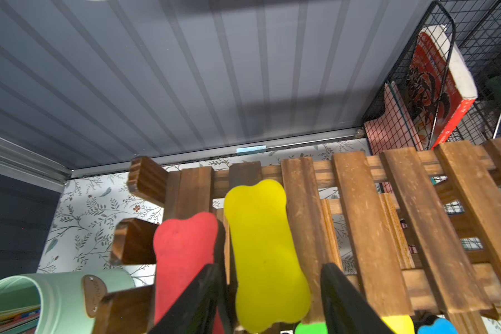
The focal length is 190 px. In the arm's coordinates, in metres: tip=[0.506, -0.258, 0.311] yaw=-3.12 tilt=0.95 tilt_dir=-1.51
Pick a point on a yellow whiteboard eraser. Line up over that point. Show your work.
Yellow whiteboard eraser: at (260, 245)
Going straight down, the gripper lands at: (267, 272)
Offset right in the image ≈ -0.004 m
Offset up in the image ≈ 0.013 m
Image right, in the arm's axes = (cos(yaw), sin(yaw)) = (cos(-3.12), sin(-3.12)) = (-1.000, -0.022)
Image up, in the arm's axes = (-sin(yaw), cos(yaw)) = (0.022, -1.000)
Move = offset right × image right + offset up × image up = -0.004 × (-1.000, -0.022) + 0.013 × (0.022, -1.000) = (0.004, -0.013) m
New position = tip + move = (0.506, -0.258) + (0.004, -0.013) = (0.510, -0.271) m
Length of the move = √(0.004² + (-0.013)²) = 0.014 m
Lined up already (within 0.02 m)? 0.014 < 0.02, so yes
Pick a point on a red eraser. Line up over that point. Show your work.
Red eraser: at (182, 252)
Going straight down, the gripper lands at: (267, 272)
Offset right in the image ≈ -0.048 m
Offset up in the image ≈ 0.010 m
Image right, in the arm's axes = (cos(yaw), sin(yaw)) = (cos(-3.12), sin(-3.12)) = (-1.000, -0.022)
Image up, in the arm's axes = (-sin(yaw), cos(yaw)) = (0.022, -1.000)
Move = offset right × image right + offset up × image up = -0.048 × (-1.000, -0.022) + 0.010 × (0.022, -1.000) = (0.048, -0.009) m
New position = tip + move = (0.506, -0.258) + (0.048, -0.009) = (0.554, -0.267) m
Length of the move = √(0.048² + (-0.009)²) = 0.049 m
Lined up already (within 0.02 m)? 0.049 ≥ 0.02, so no
